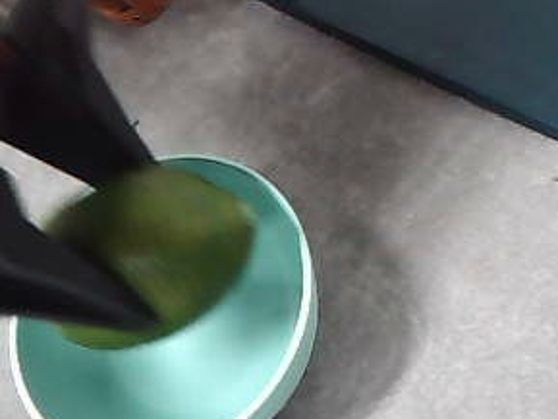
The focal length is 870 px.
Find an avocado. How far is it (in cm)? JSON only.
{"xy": [155, 251], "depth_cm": 26.9}
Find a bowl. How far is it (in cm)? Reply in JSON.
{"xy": [211, 379], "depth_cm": 35.0}
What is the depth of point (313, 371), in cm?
34.2
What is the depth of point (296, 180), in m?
0.378
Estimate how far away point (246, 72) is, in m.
0.411
